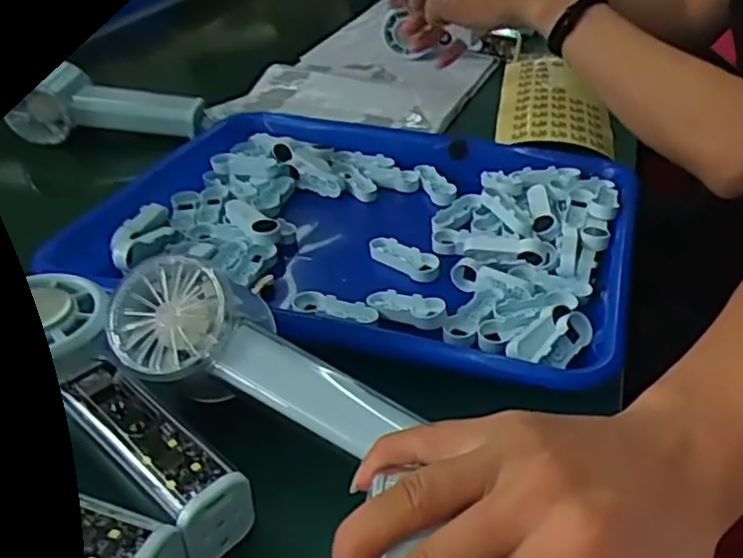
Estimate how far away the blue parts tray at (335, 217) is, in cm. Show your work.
Edges: (32, 258), (623, 357)
True span: about 39.0 cm
Span in the image = sqrt((623 - 32)^2 + (357 - 258)^2) = 599 px
Focal length: about 680 px
Depth = focal length * true span / span in the image = 680 * 39.0 / 599 = 44.3 cm
